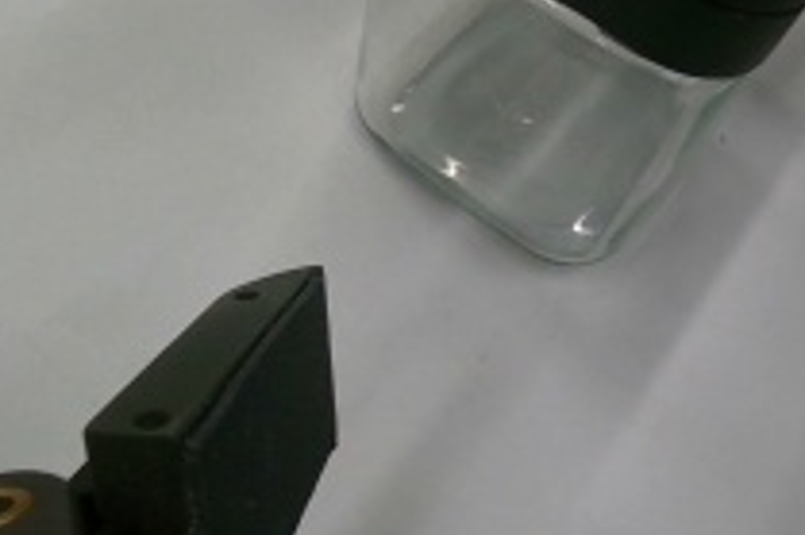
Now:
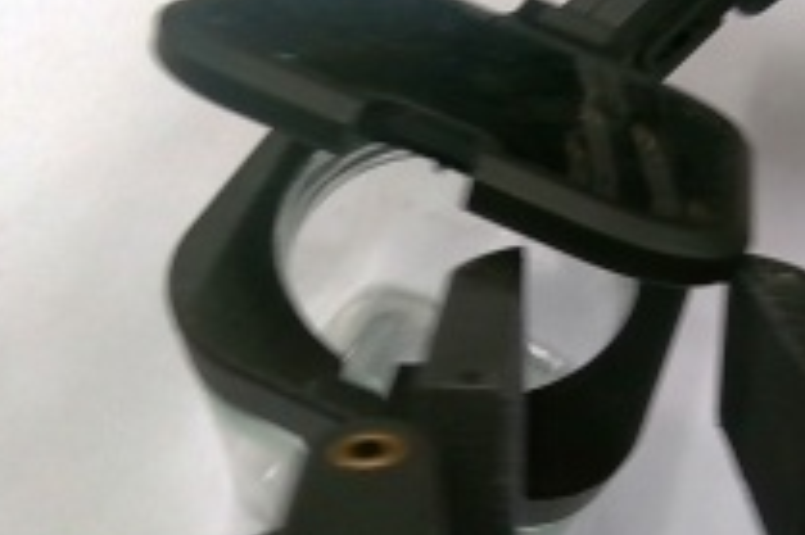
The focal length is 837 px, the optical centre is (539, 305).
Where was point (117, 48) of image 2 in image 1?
out of view
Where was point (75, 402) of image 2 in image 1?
out of view
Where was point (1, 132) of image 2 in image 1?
out of view
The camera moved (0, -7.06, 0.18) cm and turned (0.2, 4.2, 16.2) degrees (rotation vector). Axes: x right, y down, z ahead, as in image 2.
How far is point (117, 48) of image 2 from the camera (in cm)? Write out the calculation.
In image 1: out of view, so can't triangulate
Depth ≈ 24.8 cm
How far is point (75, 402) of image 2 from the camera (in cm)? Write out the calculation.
In image 1: out of view, so can't triangulate
Depth ≈ 18.9 cm
